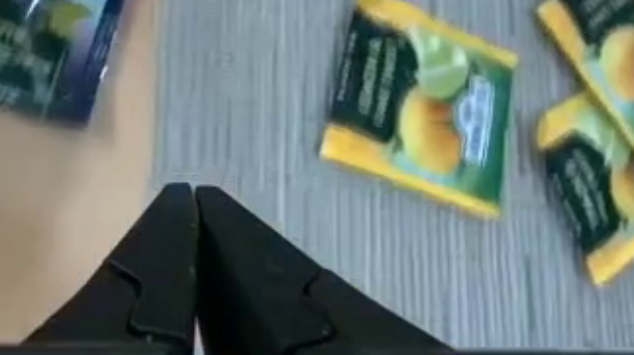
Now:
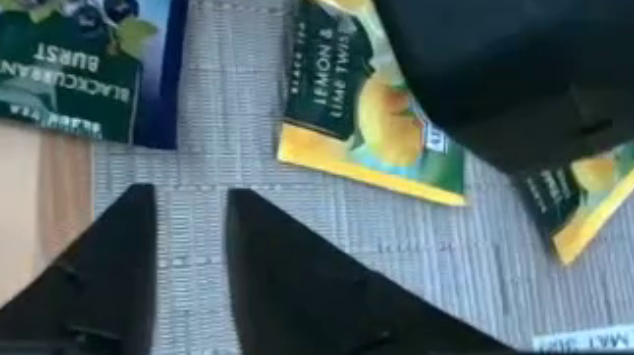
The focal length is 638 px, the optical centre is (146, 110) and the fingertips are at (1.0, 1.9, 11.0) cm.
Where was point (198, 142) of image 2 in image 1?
[250, 140]
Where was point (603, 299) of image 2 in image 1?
out of view
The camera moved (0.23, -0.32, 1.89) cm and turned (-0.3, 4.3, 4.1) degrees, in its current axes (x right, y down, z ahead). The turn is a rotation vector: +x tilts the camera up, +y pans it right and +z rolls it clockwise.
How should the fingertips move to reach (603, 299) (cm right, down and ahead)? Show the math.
Same point in image 1: out of view, so can't triangulate
Depth by eye ≈ 23.7 cm
Right of the camera ≈ 17.2 cm
Down from the camera ≈ 7.1 cm
From the fingertips = (right, down, depth) - fingertips = (17.2, 7.1, 23.7) - (1.0, 1.9, 11.0) = (16.2, 5.2, 12.7) cm
If I closed now, would that point be between the fingertips? no
